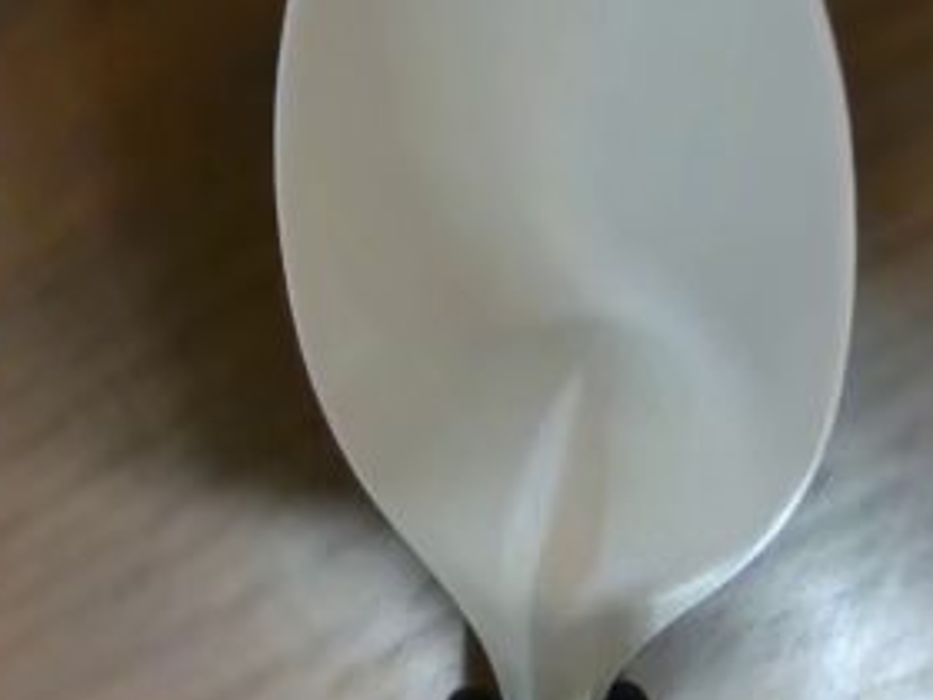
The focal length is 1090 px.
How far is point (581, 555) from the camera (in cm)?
9.5
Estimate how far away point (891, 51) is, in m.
0.079
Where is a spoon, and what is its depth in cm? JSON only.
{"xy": [564, 131], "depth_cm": 8.1}
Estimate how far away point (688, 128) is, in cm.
8.1
